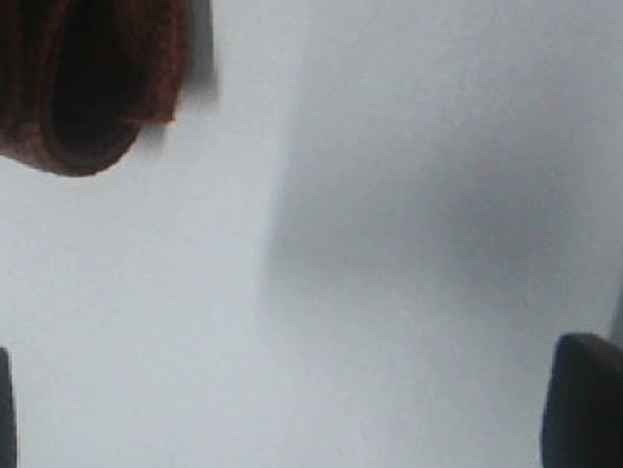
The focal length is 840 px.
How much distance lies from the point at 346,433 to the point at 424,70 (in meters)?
0.071

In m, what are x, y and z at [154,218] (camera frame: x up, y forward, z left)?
(0.003, 0.175, 0.033)

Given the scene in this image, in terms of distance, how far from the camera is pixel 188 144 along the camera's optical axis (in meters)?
0.167

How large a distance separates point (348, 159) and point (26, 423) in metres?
0.110

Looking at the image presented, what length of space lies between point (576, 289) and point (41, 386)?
0.412 feet

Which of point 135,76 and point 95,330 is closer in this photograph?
point 135,76

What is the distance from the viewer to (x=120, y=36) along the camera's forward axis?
15.5 cm

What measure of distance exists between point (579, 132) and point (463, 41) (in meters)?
0.024

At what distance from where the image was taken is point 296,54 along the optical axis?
153 millimetres

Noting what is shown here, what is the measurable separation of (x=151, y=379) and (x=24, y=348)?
0.037m

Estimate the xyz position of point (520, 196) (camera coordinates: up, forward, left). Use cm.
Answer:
(0.6, 14.1, -3.4)

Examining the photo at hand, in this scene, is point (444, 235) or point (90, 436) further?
point (90, 436)

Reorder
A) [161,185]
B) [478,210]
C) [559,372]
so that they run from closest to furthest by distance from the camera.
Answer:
[559,372] < [478,210] < [161,185]

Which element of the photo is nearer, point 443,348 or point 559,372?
point 559,372

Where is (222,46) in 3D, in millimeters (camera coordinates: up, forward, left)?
(36, 159, 17)

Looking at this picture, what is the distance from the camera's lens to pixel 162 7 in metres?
0.153

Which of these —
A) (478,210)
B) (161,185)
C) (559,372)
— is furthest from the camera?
(161,185)

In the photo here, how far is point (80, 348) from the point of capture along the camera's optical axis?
0.193 m

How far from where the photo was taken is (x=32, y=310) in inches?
7.73

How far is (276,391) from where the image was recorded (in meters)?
0.171

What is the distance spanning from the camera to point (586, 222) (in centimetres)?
13.7

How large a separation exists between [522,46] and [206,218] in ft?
0.230

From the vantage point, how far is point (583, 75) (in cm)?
13.2
